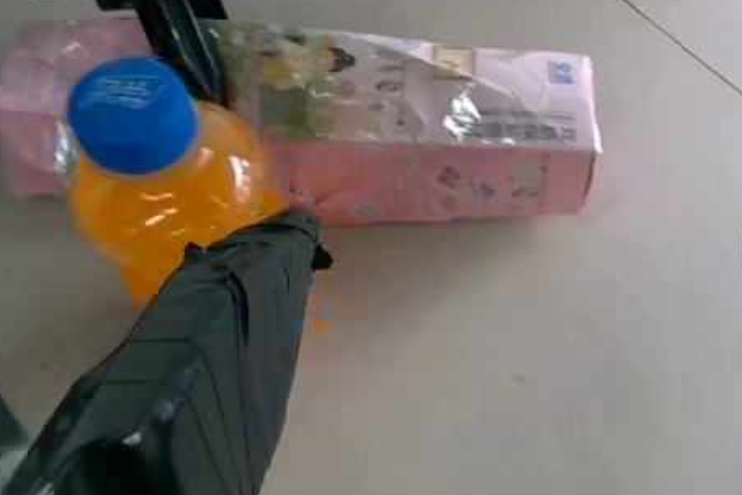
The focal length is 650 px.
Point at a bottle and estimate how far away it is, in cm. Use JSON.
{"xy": [172, 172], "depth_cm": 18.7}
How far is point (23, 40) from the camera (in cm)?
29.1
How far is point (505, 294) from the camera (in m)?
0.30
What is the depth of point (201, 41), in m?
0.28
